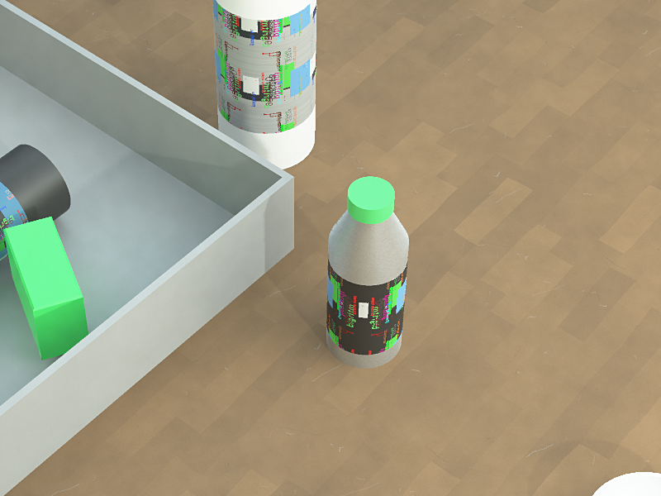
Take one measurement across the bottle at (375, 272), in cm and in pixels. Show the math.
True size ≈ 5.1 cm
Edge pixels: (328, 271), (406, 273)
Size in pixels = √((406 - 328)² + (273 - 271)²) = 78 px
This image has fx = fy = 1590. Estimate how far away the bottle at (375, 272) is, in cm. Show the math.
Distance from the camera = focal length × true size / size in pixels = 1590 × 5.1 / 78 = 104.0 cm
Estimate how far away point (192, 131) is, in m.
1.171
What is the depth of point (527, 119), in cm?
128.2
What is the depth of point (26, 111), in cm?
127.5
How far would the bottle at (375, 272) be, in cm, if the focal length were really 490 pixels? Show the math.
Distance from the camera = focal length × true size / size in pixels = 490 × 5.1 / 78 = 32.0 cm
